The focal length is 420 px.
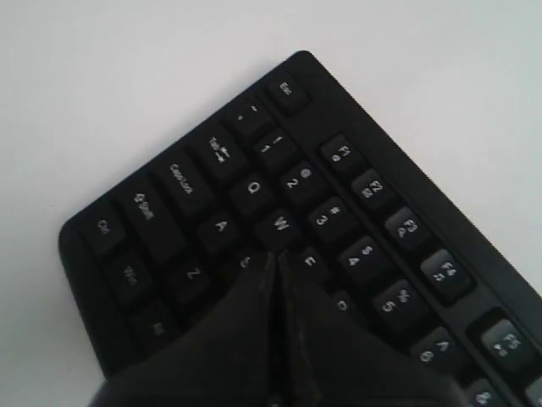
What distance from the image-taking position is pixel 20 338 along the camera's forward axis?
0.18m

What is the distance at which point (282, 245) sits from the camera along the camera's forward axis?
0.519 ft

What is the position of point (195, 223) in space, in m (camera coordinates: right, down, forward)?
(-0.030, 0.015, 0.168)

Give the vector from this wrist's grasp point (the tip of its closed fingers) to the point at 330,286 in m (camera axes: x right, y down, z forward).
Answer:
(0.020, 0.002, 0.030)

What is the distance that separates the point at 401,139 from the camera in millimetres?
183

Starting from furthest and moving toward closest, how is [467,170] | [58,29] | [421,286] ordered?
[58,29], [467,170], [421,286]

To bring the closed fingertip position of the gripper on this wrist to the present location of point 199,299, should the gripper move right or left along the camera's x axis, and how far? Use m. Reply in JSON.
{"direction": "left", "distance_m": 0.028}

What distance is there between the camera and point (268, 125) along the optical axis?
6.89 inches

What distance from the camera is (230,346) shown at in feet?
0.22

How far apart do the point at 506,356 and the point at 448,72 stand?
119 mm

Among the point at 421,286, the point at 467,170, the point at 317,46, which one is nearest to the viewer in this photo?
the point at 421,286

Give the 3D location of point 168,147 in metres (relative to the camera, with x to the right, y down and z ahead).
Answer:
(-0.045, -0.017, 0.184)

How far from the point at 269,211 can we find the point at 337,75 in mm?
77

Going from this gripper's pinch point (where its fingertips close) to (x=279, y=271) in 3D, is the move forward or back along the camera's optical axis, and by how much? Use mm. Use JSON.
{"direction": "back", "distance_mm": 18}

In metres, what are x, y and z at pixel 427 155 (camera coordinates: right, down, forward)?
(0.067, -0.013, 0.180)

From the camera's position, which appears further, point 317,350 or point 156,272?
point 156,272

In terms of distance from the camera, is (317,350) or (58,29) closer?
(317,350)

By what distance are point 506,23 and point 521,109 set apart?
0.04 m

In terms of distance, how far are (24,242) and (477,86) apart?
21.8 cm

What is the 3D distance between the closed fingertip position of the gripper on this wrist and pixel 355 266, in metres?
0.04

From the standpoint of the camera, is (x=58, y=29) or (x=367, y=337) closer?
(x=367, y=337)

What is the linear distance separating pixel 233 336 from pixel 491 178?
0.14 metres

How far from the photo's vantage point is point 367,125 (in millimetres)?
169

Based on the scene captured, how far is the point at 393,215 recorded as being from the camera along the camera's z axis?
15.4cm

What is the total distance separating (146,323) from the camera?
0.525 ft

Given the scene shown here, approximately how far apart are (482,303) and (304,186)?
0.07 m

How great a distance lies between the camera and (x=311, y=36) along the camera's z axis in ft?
0.68
